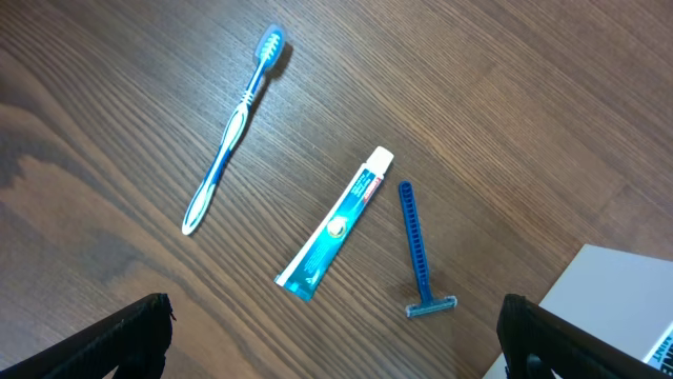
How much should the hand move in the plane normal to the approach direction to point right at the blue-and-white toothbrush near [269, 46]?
It's 0.054 m left and 0.055 m up in the gripper's frame.
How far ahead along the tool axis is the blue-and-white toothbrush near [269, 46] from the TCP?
Approx. 0.227 m.
